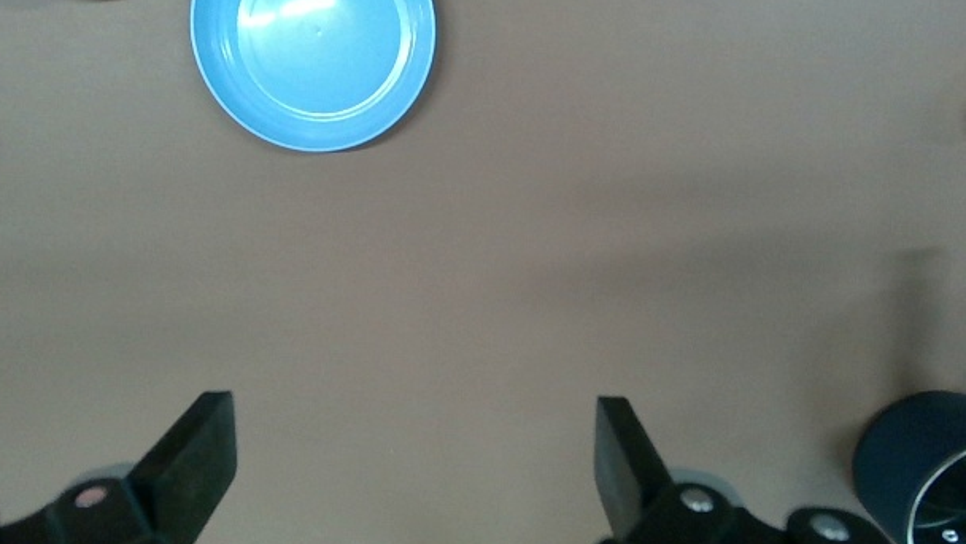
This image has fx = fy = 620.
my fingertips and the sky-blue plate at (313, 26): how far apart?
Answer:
Around 0.416 metres, I'd say.
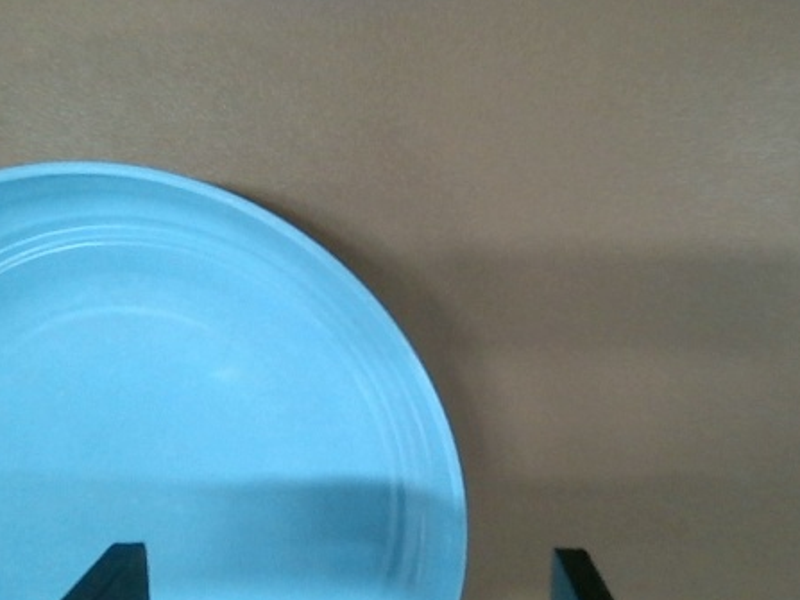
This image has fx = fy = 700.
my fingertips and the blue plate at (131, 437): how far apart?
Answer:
Around 0.081 metres, I'd say.
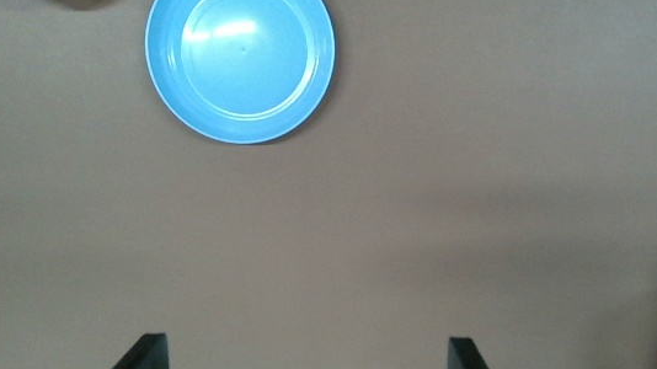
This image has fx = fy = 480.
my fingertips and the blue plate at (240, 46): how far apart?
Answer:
Around 0.417 metres, I'd say.
